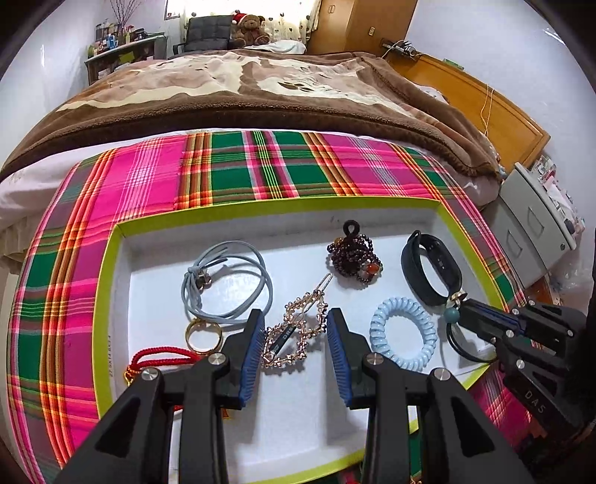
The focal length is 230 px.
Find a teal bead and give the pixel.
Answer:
[452,315]

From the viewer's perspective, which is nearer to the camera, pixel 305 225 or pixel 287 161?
pixel 305 225

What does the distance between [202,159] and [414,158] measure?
0.298 meters

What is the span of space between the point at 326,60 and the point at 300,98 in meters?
1.146

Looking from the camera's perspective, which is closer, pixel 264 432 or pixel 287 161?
pixel 264 432

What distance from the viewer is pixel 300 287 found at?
146 millimetres

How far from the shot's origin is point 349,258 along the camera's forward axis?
5.77 inches

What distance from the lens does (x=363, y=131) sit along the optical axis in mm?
394

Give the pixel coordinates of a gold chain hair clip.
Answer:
(298,331)

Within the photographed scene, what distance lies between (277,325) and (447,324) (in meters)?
0.127

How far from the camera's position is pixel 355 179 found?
231 mm

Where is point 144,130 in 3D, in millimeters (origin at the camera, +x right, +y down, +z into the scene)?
(-259, -218, 289)

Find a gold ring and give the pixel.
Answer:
[203, 335]

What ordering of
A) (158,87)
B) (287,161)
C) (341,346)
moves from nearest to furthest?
(341,346) → (287,161) → (158,87)

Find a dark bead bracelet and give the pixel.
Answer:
(354, 256)

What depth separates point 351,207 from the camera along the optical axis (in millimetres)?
165

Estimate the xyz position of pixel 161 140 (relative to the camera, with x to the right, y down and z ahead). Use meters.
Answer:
(-0.158, -0.138, 0.214)

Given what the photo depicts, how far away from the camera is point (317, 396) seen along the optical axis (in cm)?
10.9

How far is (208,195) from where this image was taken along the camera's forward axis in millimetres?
180

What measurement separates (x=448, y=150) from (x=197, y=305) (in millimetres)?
655

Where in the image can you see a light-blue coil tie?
(403, 335)

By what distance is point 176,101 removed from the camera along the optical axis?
1.001 feet

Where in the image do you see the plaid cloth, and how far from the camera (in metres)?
(260, 164), 0.216 metres
